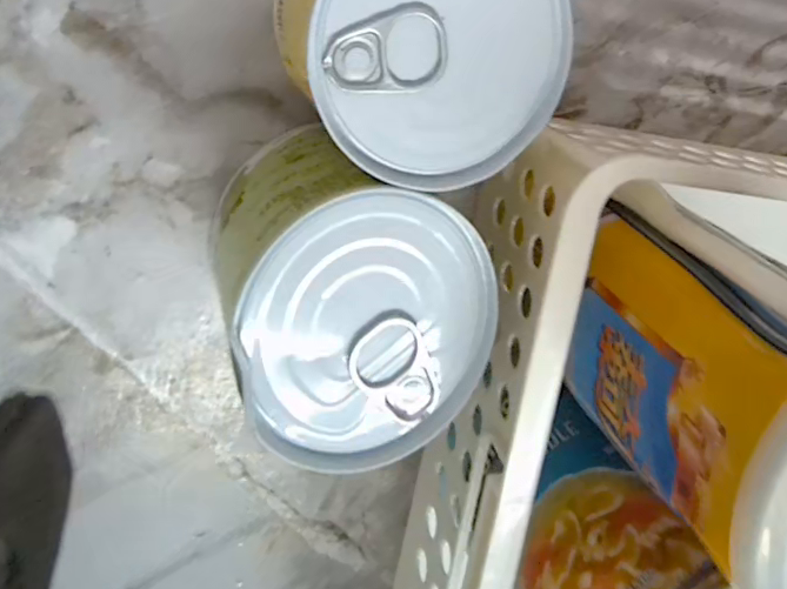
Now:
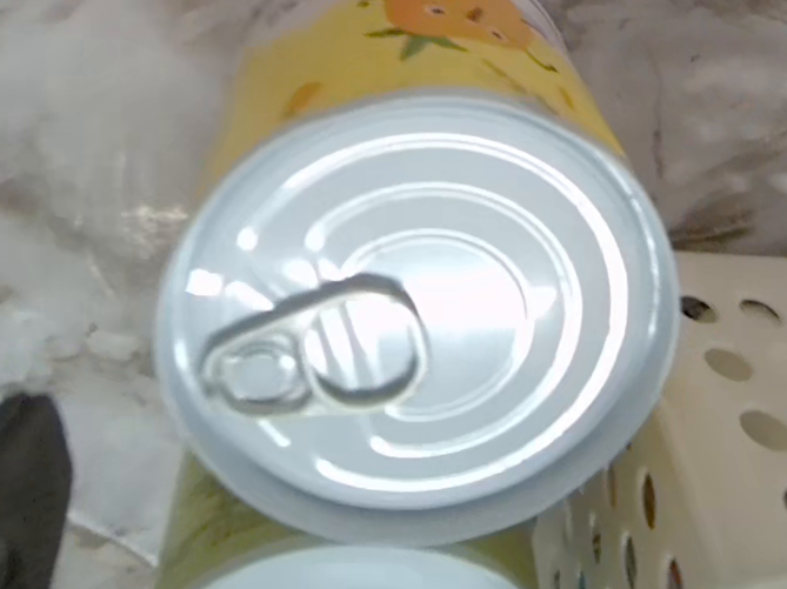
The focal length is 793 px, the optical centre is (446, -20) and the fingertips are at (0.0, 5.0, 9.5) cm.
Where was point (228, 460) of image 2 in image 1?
[333, 121]
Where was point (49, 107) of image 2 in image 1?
out of view
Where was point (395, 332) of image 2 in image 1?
[430, 41]
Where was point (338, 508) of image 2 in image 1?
[385, 162]
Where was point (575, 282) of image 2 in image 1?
[522, 23]
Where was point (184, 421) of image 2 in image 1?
[315, 91]
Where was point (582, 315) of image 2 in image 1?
[525, 46]
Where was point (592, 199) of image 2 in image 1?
out of view
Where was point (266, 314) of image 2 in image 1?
[365, 21]
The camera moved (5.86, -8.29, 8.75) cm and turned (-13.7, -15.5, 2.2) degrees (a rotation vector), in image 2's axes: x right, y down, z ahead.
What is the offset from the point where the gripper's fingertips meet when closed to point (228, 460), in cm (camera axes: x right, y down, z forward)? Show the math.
Same point in image 1: (333, 121)
Lens distortion: small
With the camera's turn undone = (333, 121) rotated by (13.7, 15.5, -2.2) degrees = (552, -71)
Disparity in y = -71 − 460 = -531 px
Pixels from centre = -71 − (-20) = -51 px
Depth = (focal length × move down − pixels from centre × move ahead) / disparity = (793 × (-8.29) − (-51) × 8.75) / (-531) = (-6573.97 − (-446.25)) / (-531) = -6127.72 / (-531) = 11.5 cm
Right of the camera ≈ -3.1 cm
Down from the camera ≈ 6.5 cm
From the fingertips = (right, down, depth) − fingertips = (-3.1, 6.5, 11.5) − (0.0, 5.0, 9.5) = (-3.1, 1.5, 2.0) cm
Between the fingers? no
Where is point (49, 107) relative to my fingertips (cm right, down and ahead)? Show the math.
Same point in image 1: out of view, so can't triangulate
Depth ≈ 16.2 cm
Right of the camera ≈ -8.1 cm
Down from the camera ≈ 2.4 cm
From the fingertips = (right, down, depth) − fingertips = (-8.1, 2.4, 16.2) − (0.0, 5.0, 9.5) = (-8.1, -2.6, 6.7) cm
Between the fingers? no
